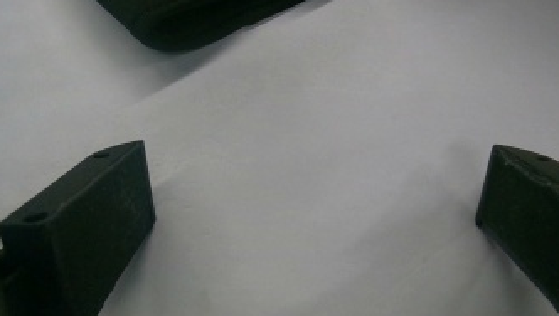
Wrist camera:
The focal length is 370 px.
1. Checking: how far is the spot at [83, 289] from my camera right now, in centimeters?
about 6.5 centimeters
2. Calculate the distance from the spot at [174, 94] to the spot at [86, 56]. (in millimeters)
about 36 millimeters
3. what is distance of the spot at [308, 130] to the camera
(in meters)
about 0.113 meters
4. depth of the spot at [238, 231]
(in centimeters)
about 9.7 centimeters
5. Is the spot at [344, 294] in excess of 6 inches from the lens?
no
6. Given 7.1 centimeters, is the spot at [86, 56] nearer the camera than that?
no
